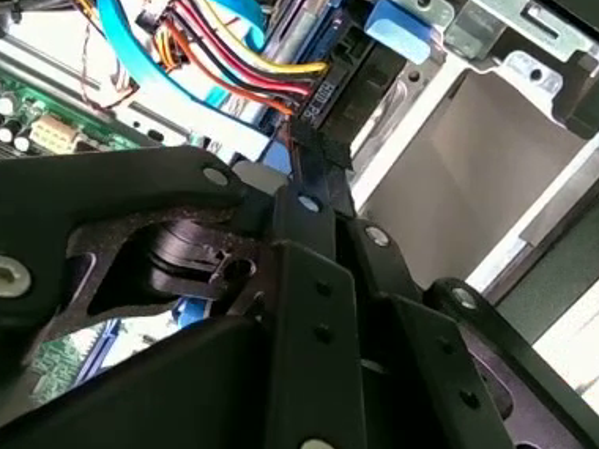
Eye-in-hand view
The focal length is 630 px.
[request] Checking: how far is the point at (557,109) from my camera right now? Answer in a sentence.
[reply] From the lens, the point at (557,109) is about 0.167 metres away.
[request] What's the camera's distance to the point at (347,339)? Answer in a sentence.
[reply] Looking through the camera, the point at (347,339) is about 0.086 metres away.
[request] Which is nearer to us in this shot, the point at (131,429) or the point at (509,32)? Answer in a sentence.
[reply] Of the point at (131,429) and the point at (509,32), the lower depth value goes to the point at (131,429).
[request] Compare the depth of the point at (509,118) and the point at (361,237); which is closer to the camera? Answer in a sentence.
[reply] Of the point at (509,118) and the point at (361,237), the camera is closer to the point at (361,237).
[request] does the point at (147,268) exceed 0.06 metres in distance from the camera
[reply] yes
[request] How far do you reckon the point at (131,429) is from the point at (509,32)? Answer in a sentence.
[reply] The point at (131,429) and the point at (509,32) are 0.143 metres apart.
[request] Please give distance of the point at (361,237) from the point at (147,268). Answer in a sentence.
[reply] Going straight from the point at (361,237) to the point at (147,268) covers 0.043 metres.
